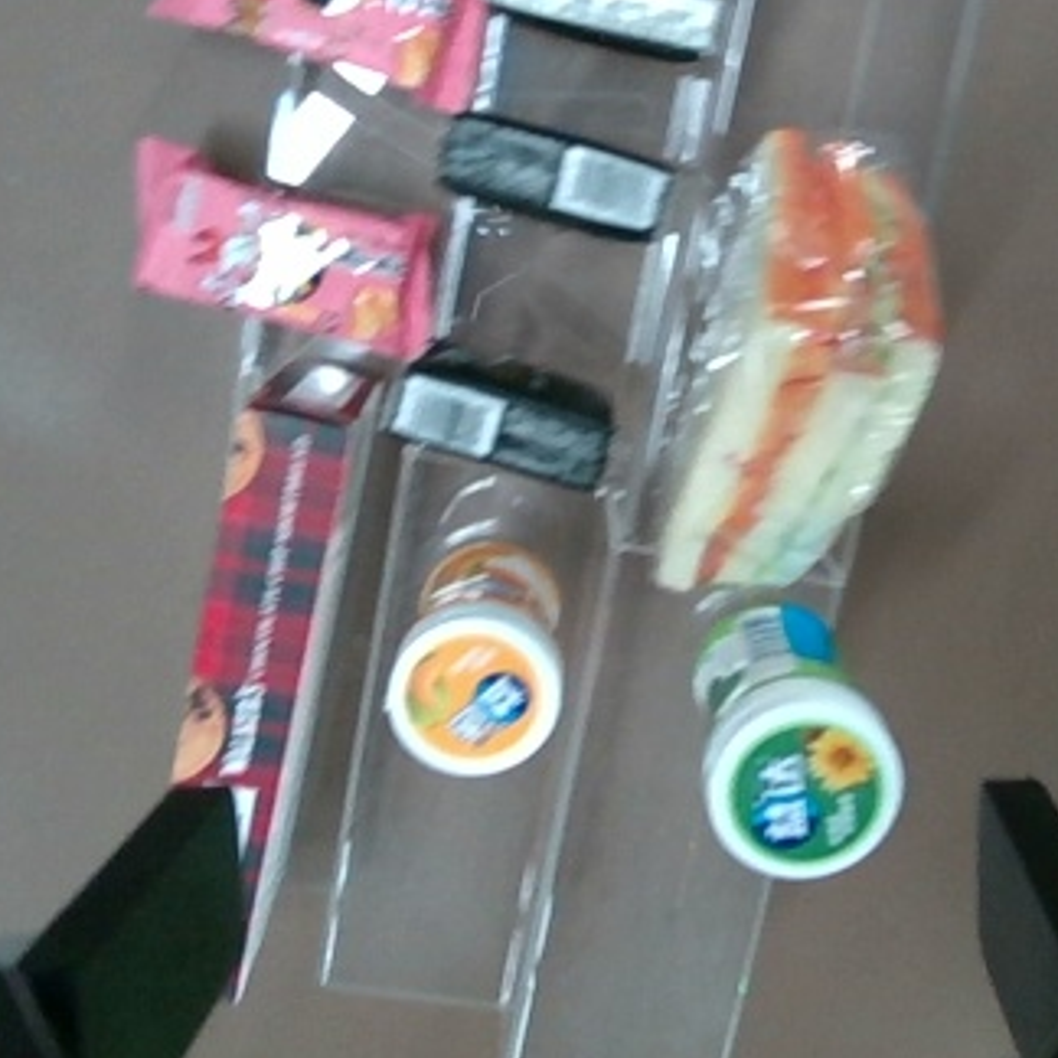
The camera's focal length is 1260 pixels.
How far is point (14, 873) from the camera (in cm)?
58.5
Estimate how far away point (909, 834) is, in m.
0.61
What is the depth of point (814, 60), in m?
0.54
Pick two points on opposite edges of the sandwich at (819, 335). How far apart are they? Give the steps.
True span ~ 14.4 cm
Edge pixels: (757, 587), (867, 147)
Span in pixels = sqrt((867 - 757)**2 + (587 - 147)**2) = 454 px
